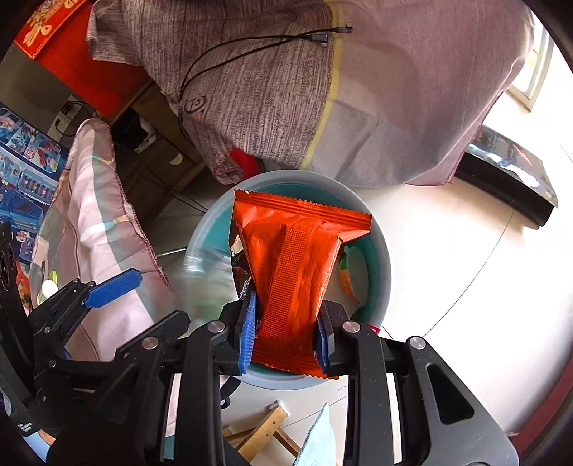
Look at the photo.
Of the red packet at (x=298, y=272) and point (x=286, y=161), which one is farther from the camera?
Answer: point (x=286, y=161)
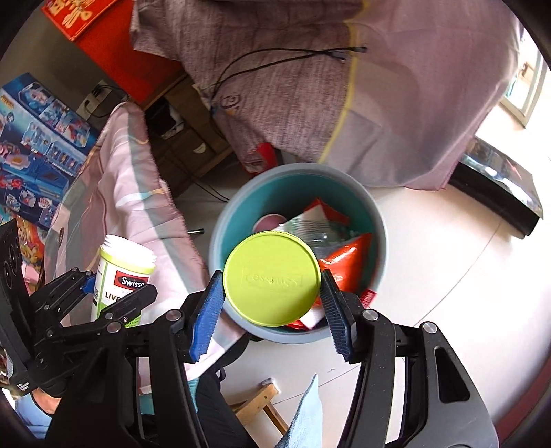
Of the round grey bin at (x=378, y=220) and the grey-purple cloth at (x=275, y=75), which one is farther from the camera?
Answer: the grey-purple cloth
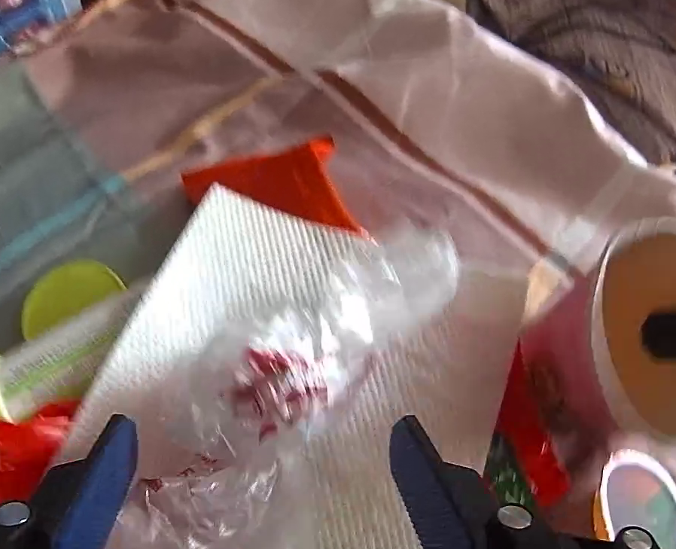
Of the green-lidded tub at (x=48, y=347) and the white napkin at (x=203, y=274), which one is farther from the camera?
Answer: the white napkin
